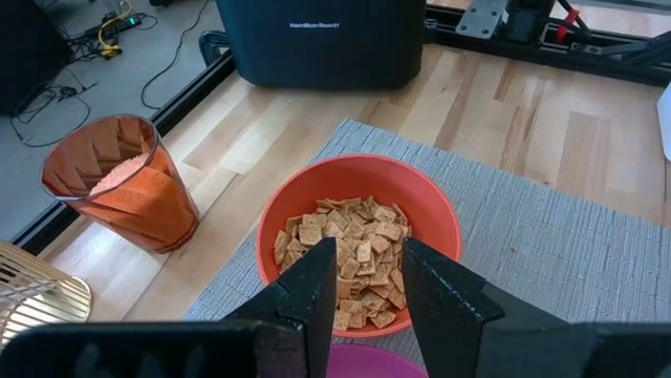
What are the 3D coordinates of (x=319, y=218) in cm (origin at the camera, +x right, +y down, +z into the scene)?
(-1.7, 2.3, 29.6)

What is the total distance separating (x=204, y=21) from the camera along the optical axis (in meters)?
2.370

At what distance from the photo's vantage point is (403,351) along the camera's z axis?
0.878 ft

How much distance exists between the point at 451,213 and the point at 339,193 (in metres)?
0.105

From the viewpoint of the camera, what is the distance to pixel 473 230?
324 mm

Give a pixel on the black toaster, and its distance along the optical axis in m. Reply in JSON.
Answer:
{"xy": [320, 42], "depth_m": 0.395}

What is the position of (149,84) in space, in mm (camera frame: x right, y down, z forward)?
(-1103, -628, 1964)

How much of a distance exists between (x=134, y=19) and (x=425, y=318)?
10.167 feet

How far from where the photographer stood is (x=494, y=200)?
34.2 centimetres

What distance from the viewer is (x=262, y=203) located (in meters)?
0.364

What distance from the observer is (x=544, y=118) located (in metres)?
0.407

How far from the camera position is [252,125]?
43.5 cm

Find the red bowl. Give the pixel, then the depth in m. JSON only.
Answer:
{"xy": [362, 247], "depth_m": 0.273}

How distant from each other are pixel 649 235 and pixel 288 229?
32.7cm

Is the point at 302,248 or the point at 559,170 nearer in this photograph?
the point at 302,248

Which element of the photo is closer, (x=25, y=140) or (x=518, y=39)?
(x=518, y=39)

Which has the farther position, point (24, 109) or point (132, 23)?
point (132, 23)

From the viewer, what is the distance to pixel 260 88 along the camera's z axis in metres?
0.480

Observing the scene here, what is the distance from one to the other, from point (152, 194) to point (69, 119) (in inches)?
81.29
